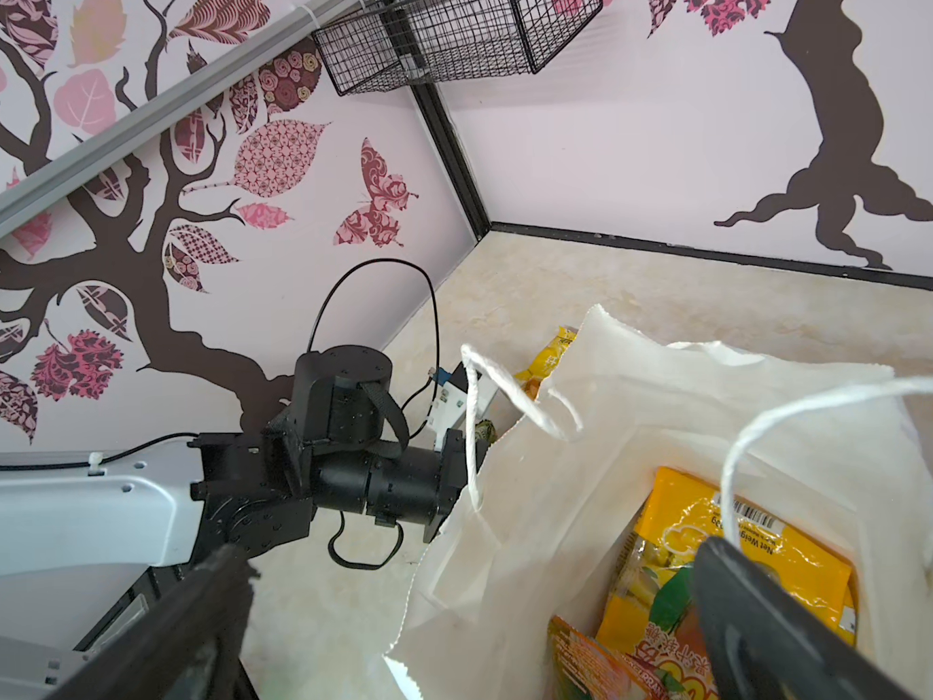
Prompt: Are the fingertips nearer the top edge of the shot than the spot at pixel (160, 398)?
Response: No.

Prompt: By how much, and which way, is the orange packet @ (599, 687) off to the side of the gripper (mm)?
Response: Around 88 millimeters to the right.

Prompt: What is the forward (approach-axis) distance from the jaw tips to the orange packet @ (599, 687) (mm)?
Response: Still 101 millimeters.

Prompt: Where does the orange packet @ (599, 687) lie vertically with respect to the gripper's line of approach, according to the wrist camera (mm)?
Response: Estimate: 262 millimeters down.

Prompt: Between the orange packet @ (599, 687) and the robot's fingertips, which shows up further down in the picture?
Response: In the picture, the orange packet @ (599, 687) appears further down.

